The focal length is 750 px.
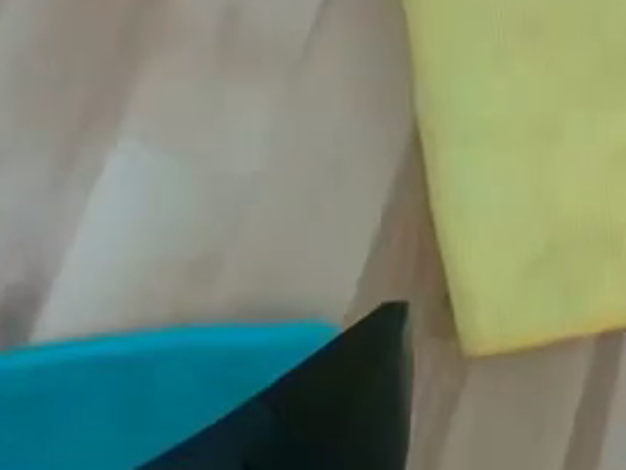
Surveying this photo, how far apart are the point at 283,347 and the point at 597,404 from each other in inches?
4.51

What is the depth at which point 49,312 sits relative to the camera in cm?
24.1

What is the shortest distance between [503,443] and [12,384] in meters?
0.154

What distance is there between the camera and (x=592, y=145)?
260mm

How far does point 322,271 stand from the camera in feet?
0.817

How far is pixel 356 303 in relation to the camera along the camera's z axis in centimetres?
25.0

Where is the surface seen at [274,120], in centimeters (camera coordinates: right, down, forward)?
(-1.2, -3.8, 25.0)

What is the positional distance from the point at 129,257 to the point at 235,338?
4.1cm

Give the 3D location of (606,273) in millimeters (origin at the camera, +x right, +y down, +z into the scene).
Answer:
(107, 15, 259)

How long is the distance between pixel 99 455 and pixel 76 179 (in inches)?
3.24

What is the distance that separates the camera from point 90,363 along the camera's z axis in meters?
0.238

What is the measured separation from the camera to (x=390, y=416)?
8.8 cm

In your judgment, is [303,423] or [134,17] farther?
[134,17]

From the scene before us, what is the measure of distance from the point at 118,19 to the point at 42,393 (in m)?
0.115

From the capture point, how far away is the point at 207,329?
24.2 cm

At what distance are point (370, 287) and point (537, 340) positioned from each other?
0.063 metres

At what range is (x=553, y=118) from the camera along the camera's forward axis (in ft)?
0.850

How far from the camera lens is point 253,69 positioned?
0.250m

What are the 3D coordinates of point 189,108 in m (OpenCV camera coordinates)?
(-0.038, -0.040, 0.247)

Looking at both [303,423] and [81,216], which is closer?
[303,423]
